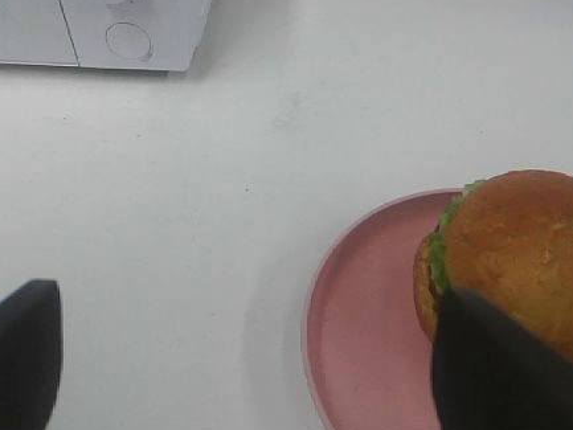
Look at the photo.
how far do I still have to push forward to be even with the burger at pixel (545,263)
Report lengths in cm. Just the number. 15.8
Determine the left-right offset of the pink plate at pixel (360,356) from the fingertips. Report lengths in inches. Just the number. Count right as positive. +2.5
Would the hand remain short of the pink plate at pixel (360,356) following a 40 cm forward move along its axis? no
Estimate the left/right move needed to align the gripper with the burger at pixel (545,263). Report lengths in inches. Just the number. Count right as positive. +5.3
